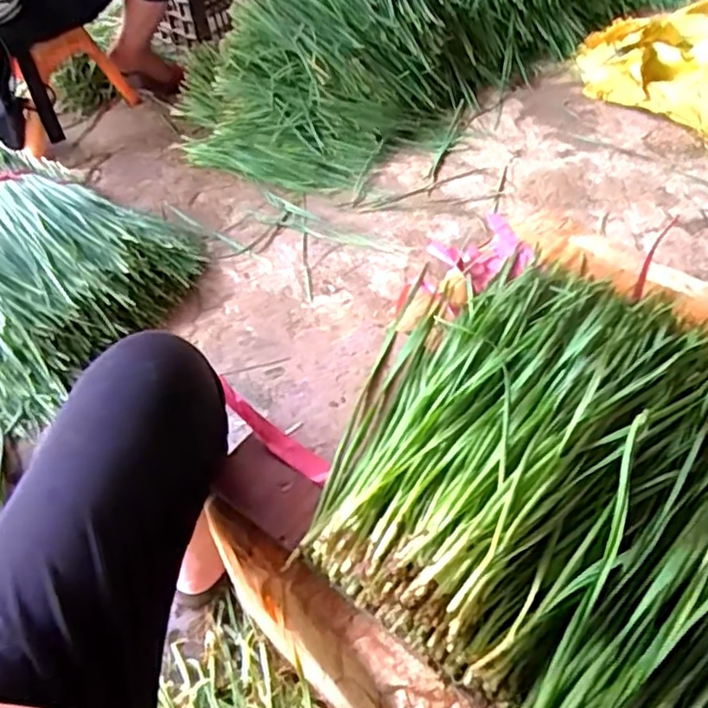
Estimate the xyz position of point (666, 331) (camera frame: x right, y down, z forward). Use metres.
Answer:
(0.322, -0.025, 0.657)

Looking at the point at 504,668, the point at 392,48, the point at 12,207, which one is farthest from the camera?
the point at 392,48

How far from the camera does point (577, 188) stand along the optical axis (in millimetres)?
1323

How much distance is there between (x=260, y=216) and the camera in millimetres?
1338

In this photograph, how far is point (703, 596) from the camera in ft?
1.515

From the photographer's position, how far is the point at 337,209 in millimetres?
1351

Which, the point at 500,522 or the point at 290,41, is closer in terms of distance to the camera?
the point at 500,522

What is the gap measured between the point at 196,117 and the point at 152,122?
108 mm

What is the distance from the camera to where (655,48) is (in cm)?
155.0

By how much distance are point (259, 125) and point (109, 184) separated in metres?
0.344

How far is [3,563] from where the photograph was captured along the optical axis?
1.518 feet

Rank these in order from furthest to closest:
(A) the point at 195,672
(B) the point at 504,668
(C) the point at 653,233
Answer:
(C) the point at 653,233, (A) the point at 195,672, (B) the point at 504,668

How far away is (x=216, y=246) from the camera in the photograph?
50.27 inches

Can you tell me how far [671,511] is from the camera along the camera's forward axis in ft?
1.747

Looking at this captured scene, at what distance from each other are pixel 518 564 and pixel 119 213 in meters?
0.952

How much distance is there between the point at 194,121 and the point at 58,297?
0.649m

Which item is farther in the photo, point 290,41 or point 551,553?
point 290,41

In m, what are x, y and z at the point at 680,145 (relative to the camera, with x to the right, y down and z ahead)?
(0.745, -0.476, 1.408)

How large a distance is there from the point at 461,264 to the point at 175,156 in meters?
0.890

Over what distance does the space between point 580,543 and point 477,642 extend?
111 mm

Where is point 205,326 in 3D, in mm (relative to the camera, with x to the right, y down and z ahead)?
(-259, -54, 1161)

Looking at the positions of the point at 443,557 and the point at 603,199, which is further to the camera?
the point at 603,199

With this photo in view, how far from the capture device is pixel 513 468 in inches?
20.04
